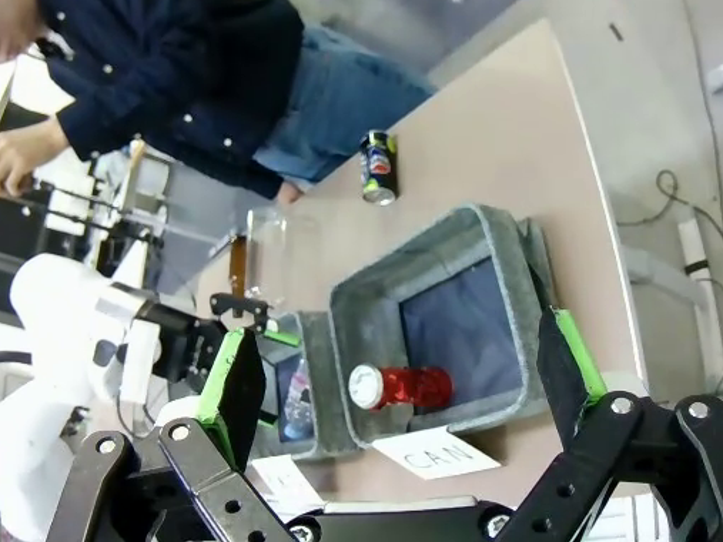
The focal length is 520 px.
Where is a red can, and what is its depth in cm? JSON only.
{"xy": [375, 387], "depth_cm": 55.0}
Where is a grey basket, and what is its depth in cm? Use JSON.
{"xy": [404, 280], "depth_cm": 69.6}
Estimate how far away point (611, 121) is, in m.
1.495
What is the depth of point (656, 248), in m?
1.277
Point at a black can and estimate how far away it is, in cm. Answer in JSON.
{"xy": [378, 144], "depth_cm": 83.1}
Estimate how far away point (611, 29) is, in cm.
156.4
